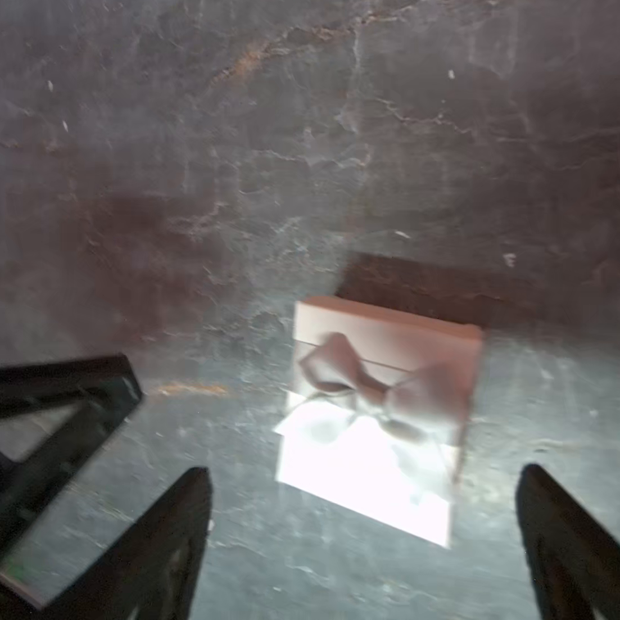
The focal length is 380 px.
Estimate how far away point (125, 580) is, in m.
0.06
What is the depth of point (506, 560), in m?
0.17
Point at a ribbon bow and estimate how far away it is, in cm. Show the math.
Position in the image: (419, 407)
Endpoints: (309, 385), (458, 437)
Apparent size = sqrt((458 - 309)^2 + (437 - 385)^2) = 158 px
Real size: about 5.9 cm
Depth = focal length * real size / apparent size = 380 * 5.9 / 158 = 14.2 cm
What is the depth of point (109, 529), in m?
0.25
